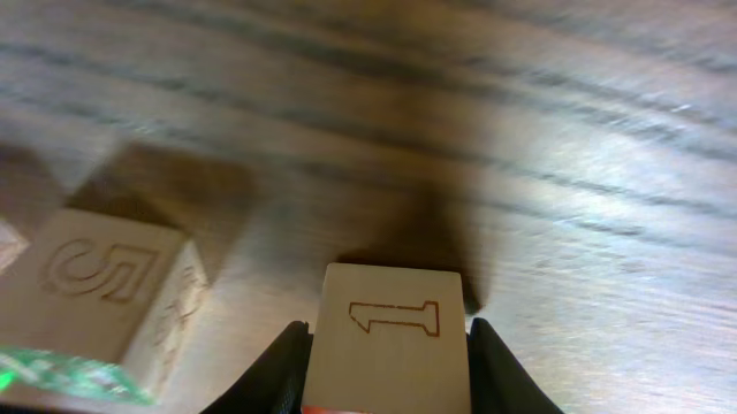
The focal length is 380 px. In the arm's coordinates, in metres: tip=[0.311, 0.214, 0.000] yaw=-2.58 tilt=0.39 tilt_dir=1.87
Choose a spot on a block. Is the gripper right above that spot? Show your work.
Block: pixel (387, 368)
Spot straight below the gripper: (368, 306)
Offset right in the picture ≈ 0.007 m
Offset up in the picture ≈ 0.018 m (measured parallel to the ground, though from here the point appears below the landing spot)
Picture right, in the arm's axes = (cos(yaw), sin(yaw)) = (cos(-2.58), sin(-2.58)) = (-0.846, -0.533)
Picture up, in the arm's axes = (-sin(yaw), cos(yaw)) = (0.533, -0.846)
Move = offset right * picture right + offset up * picture up = 0.007 * (-0.846, -0.533) + 0.018 * (0.533, -0.846) = (0.004, -0.019) m
Goal = tip + move = (0.311, 0.214) + (0.004, -0.019) = (0.315, 0.195) m
Length of the move = sqrt(0.004^2 + (-0.019)^2) = 0.019 m
Lined up (within 0.02 m)? 0.019 < 0.02, so yes
